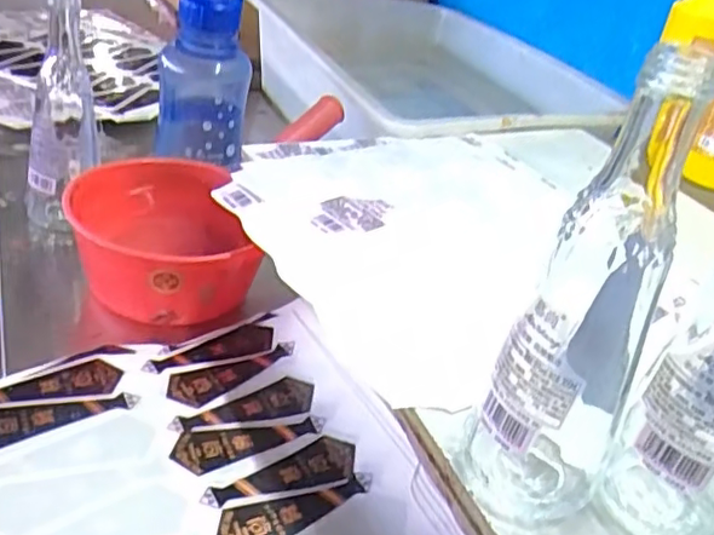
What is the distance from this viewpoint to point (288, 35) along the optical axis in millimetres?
970

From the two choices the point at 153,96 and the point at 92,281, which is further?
the point at 153,96

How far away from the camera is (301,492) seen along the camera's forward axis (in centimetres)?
45.9

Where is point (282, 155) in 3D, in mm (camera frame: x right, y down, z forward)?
(-69, -104, 647)

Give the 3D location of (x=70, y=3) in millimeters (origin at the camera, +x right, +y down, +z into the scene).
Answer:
(-246, -227, 602)

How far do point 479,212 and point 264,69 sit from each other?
0.550 metres

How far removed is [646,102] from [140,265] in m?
0.386

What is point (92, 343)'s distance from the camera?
55.1cm

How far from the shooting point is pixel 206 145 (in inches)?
27.62

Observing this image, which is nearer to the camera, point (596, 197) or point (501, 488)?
point (596, 197)

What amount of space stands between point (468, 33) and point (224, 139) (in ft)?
2.221

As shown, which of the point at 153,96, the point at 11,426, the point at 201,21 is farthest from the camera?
the point at 153,96

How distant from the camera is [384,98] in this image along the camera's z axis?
1.215 metres

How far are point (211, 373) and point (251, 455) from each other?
87mm

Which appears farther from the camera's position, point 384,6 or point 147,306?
point 384,6

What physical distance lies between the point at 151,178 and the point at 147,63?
460 millimetres

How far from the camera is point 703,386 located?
0.289 metres

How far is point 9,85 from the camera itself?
2.901 feet

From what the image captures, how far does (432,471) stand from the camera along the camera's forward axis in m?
0.369

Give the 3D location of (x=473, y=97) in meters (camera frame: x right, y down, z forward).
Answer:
(0.209, -0.304, 1.242)

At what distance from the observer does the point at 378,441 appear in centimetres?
49.6

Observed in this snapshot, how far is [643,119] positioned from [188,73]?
0.534 meters

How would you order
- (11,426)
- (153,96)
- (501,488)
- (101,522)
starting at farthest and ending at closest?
1. (153,96)
2. (11,426)
3. (101,522)
4. (501,488)
